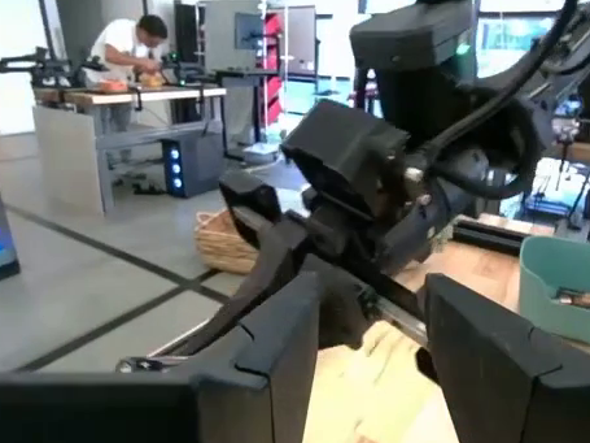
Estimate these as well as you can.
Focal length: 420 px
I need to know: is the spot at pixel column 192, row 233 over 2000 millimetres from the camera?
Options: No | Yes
Yes
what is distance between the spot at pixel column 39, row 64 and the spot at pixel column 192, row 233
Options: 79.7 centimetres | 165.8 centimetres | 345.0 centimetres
165.8 centimetres
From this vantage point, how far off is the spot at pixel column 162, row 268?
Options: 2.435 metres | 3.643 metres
2.435 metres
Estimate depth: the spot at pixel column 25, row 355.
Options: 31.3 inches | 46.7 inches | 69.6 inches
69.6 inches
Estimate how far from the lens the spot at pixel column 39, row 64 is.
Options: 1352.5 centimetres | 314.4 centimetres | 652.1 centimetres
314.4 centimetres
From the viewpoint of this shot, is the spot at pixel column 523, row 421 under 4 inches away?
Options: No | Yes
Yes
